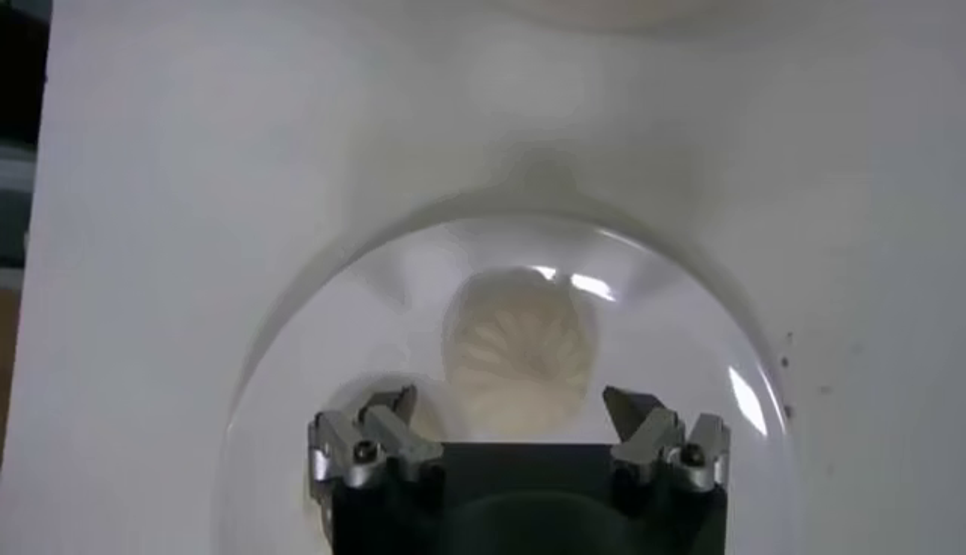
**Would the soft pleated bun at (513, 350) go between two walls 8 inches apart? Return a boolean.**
True

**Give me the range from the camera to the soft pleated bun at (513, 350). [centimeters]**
Around 28.5 centimeters.

